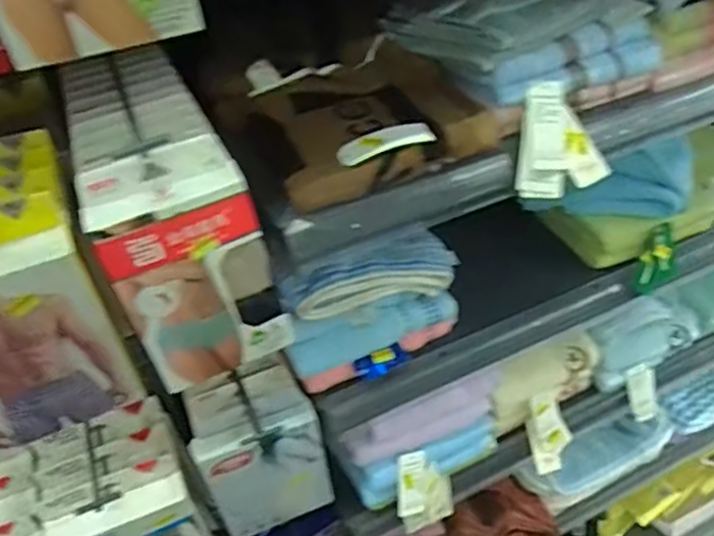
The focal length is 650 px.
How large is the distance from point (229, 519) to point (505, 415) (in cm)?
38.2

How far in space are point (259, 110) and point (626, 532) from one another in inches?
49.61

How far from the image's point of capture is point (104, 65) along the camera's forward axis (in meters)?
0.587

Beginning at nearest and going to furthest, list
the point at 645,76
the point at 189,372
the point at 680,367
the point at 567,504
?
the point at 189,372 < the point at 645,76 < the point at 680,367 < the point at 567,504

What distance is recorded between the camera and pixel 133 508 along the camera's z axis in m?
0.665

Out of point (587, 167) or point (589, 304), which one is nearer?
point (587, 167)

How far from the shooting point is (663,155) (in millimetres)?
789

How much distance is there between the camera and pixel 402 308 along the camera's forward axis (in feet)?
2.339

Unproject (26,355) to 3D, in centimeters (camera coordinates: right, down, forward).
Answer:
(-24.3, 6.4, 49.5)

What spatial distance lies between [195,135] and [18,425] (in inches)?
11.10

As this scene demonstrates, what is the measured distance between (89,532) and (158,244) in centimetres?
34.1

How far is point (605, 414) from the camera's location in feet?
3.253

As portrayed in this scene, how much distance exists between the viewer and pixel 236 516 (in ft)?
2.426

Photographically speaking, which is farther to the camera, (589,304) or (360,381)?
(589,304)

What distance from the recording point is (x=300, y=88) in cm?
61.2

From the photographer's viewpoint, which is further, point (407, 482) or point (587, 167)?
point (407, 482)

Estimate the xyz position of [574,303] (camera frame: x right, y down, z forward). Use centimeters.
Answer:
(26.5, 4.2, 78.3)

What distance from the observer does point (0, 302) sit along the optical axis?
45.3 cm

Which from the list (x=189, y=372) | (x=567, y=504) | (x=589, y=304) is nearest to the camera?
(x=189, y=372)

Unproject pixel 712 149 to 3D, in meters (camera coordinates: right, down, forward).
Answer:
(0.546, -0.182, 0.978)

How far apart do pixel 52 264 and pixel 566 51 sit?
1.525 feet

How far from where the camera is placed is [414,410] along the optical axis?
0.799 m

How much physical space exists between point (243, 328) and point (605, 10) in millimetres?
439
